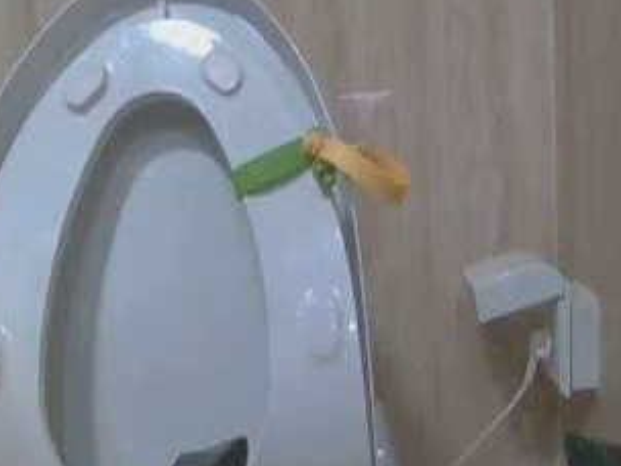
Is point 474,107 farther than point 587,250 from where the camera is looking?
Yes

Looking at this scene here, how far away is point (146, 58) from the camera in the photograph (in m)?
0.658

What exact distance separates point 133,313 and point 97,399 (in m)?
0.071

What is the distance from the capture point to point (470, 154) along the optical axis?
3.053 feet

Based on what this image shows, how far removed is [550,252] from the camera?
93.2 cm

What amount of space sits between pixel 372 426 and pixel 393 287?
1.274 ft

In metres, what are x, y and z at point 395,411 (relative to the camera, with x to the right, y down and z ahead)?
(0.124, 0.193, 0.948)

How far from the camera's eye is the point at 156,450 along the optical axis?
661 mm

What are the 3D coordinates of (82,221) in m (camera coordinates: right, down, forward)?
(-0.211, -0.008, 0.646)

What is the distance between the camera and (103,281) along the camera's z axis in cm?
66.7

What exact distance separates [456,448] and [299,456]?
44.2 centimetres

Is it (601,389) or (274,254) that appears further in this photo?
(601,389)

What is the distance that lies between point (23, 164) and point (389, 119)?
0.477 meters

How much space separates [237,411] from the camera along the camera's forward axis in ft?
2.153

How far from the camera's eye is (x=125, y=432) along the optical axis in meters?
0.662

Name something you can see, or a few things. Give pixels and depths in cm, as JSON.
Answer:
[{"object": "lid", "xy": [164, 285], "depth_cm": 66.6}]

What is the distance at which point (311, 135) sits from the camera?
60.4cm

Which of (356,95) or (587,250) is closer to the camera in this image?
(587,250)
